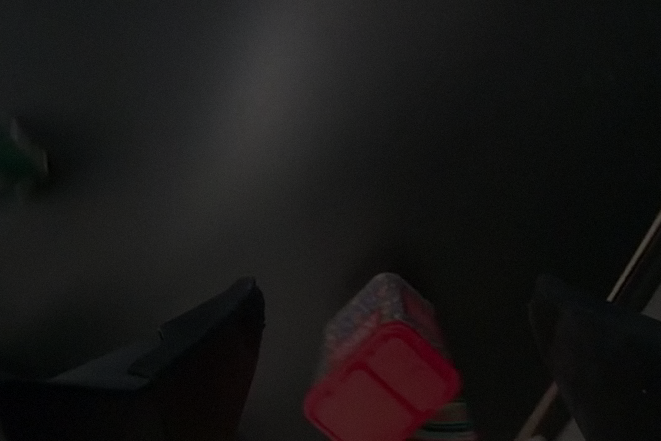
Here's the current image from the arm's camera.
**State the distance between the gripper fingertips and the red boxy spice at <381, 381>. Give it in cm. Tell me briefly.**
roughly 9.0cm

